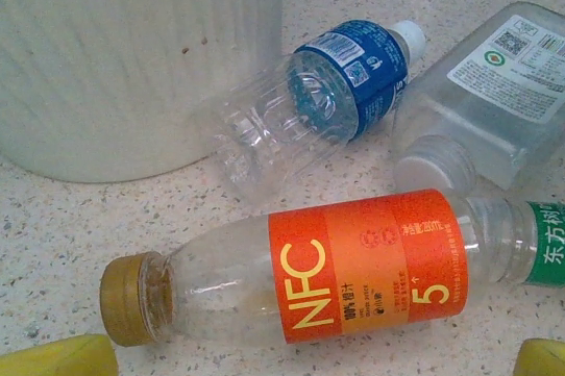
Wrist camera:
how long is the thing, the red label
7.4 centimeters.

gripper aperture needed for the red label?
5.2 centimeters.

